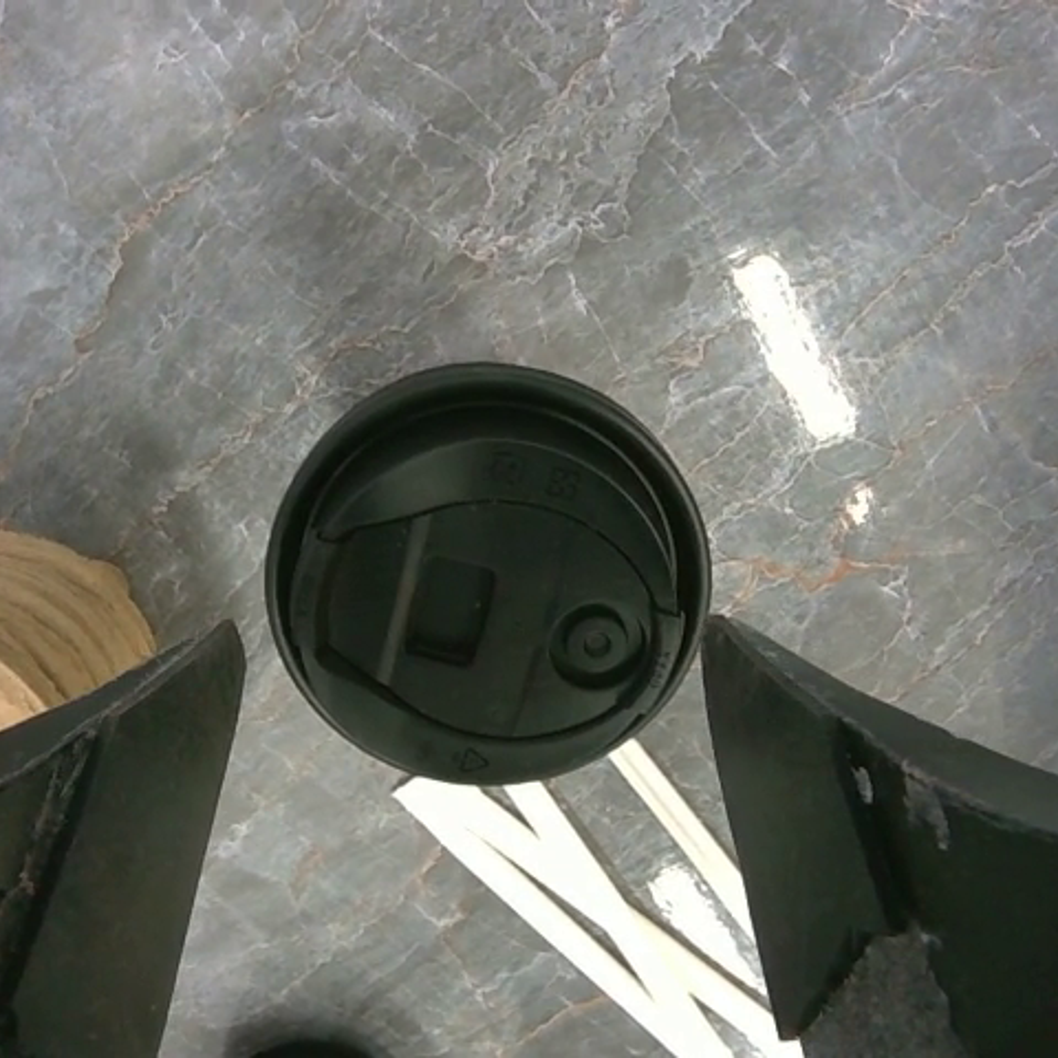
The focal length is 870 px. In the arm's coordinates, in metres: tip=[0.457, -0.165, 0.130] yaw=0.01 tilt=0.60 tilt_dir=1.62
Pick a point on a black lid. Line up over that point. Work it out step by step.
Black lid: at (486, 574)
Spot straight below the gripper: (472, 612)
Offset right in the picture ≈ 0.002 m
Offset up in the picture ≈ 0.008 m
Picture right, in the arm's axes = (cos(yaw), sin(yaw)) = (cos(0.01), sin(0.01)) = (1.000, 0.010)
Picture up, in the arm's axes = (-sin(yaw), cos(yaw)) = (-0.010, 1.000)
Move = offset right × picture right + offset up × picture up = 0.002 × (1.000, 0.010) + 0.008 × (-0.010, 1.000) = (0.002, 0.008) m
Goal = tip + move = (0.457, -0.165) + (0.002, 0.008) = (0.459, -0.157) m
Distance to move = √(0.002² + 0.008²) = 0.008 m
Lined up before the move (within 0.02 m)? 0.008 < 0.02, so yes
